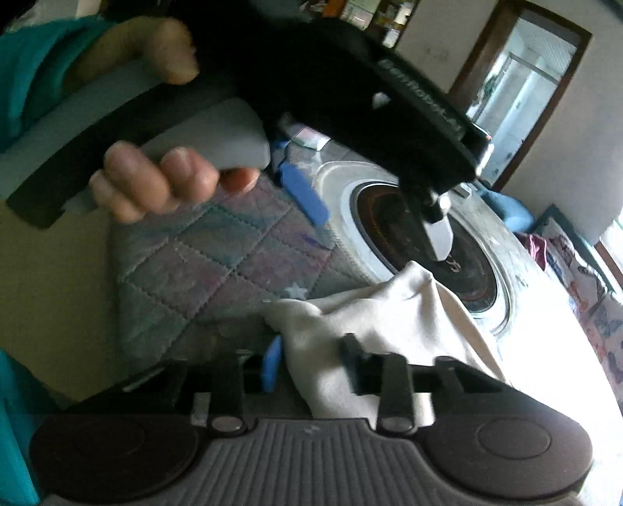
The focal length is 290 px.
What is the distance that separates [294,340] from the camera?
0.169 m

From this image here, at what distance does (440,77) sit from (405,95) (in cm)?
243.8

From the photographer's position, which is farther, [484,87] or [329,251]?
[484,87]

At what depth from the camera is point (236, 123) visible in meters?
0.123

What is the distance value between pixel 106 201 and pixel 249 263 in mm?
123

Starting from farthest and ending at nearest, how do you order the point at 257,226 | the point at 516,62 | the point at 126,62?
the point at 516,62 → the point at 257,226 → the point at 126,62

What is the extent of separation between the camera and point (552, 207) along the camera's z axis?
1323mm

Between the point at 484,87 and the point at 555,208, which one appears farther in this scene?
the point at 484,87

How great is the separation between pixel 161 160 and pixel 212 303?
3.96 inches

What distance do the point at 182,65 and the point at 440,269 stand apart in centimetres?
31.9

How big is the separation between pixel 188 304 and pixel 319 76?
152mm

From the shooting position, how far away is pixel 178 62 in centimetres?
8.6

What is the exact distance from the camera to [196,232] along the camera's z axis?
218 mm

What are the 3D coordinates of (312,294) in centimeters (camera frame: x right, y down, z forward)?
(0.0, 1.8, 22.1)

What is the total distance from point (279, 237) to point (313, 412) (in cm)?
15.1

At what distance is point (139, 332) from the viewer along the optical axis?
0.149 meters

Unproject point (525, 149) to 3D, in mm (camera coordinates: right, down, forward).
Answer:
(1435, -823, 1436)

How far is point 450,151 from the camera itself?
0.095m

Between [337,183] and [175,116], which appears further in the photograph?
[337,183]

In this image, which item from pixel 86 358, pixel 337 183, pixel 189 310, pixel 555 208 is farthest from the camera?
pixel 555 208

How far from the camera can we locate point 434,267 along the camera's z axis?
318 millimetres

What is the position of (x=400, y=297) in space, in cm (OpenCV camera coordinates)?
(7.1, 2.1, 22.9)

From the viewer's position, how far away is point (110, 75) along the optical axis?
84mm
